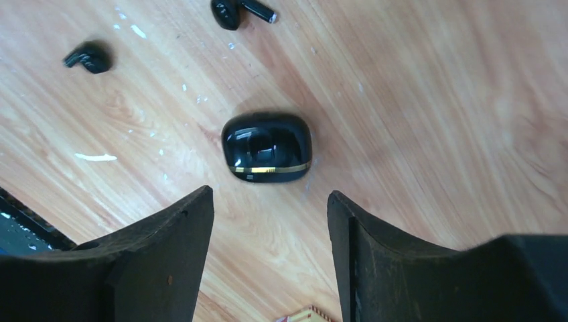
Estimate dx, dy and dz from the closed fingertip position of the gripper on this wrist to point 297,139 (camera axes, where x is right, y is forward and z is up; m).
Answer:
(0.015, 0.015, 0.029)

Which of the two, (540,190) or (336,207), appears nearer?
(336,207)

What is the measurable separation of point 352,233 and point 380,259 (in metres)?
0.024

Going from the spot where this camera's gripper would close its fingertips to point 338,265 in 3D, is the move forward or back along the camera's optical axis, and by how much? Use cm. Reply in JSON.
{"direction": "back", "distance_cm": 2.9}

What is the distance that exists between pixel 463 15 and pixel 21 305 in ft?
0.585

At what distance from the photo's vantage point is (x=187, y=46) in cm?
16.2

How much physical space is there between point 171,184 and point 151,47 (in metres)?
0.099

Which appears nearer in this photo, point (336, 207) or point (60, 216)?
point (336, 207)

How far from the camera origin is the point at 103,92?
0.612 ft

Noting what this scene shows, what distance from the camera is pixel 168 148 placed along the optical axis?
0.201m

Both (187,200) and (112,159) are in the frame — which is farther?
(112,159)

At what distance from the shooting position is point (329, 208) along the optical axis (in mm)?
138

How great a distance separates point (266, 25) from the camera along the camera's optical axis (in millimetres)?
150

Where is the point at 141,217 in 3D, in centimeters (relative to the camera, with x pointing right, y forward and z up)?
(-11.9, 24.4, -4.9)

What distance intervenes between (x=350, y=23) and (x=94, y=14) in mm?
142

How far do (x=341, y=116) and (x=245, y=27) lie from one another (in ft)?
0.239

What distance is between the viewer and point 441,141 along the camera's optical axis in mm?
168

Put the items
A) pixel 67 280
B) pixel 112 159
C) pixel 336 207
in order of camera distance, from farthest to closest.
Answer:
pixel 112 159
pixel 336 207
pixel 67 280

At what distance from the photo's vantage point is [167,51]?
6.52 inches

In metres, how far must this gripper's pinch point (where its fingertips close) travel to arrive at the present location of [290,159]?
0.029

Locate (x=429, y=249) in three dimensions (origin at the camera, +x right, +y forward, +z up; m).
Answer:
(0.034, 0.065, -0.021)

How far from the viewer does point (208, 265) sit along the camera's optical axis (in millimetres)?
263

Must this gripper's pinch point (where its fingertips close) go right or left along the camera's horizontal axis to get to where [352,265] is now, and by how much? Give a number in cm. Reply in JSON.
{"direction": "right", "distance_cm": 3.0}

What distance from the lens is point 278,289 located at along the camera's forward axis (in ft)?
0.870

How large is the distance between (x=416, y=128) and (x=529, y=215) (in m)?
0.099

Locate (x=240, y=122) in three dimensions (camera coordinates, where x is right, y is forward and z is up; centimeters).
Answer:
(-2.4, 16.7, 2.1)

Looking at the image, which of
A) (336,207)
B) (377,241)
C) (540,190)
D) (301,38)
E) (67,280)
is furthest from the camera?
(540,190)
